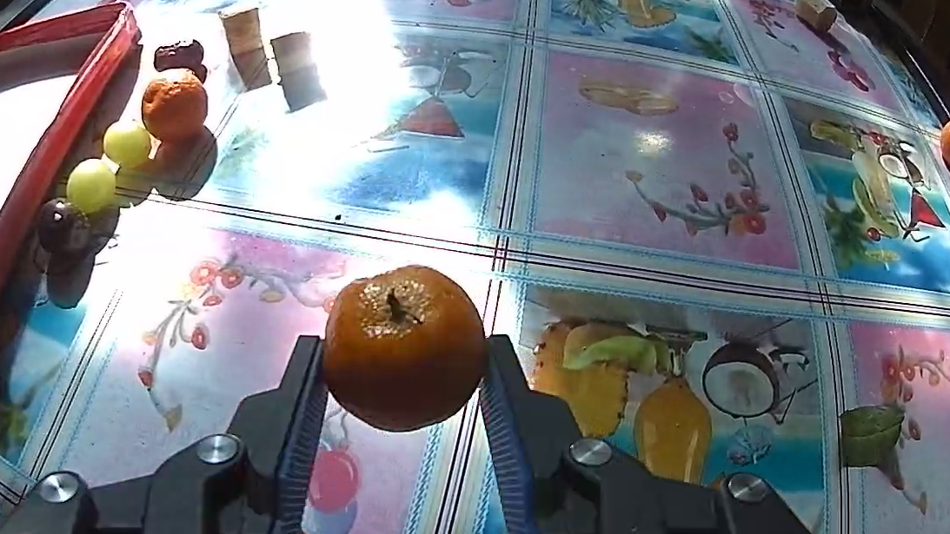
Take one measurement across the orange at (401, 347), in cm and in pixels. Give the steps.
Real span ≈ 3.3 cm
Edge pixels: (381, 274), (424, 425)
Apparent span = √((424 - 381)² + (425 - 274)²) = 157 px
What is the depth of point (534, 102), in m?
0.256
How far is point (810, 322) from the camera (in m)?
0.168
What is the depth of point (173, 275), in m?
0.205
